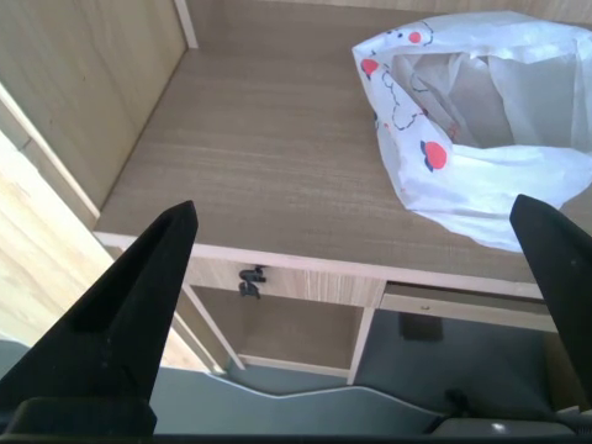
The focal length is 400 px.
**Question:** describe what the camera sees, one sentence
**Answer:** A wrist or gripper camera view looking down at a wooden desk with an open white bag with red fruit-like prints on it, two black gripper fingers at the sides, and shelving and a cable on the grey floor below.

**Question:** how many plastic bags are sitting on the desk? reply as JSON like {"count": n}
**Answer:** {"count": 1}

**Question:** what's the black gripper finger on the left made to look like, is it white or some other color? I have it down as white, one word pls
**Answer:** Black

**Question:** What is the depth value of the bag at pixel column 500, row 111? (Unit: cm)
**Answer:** 49.8

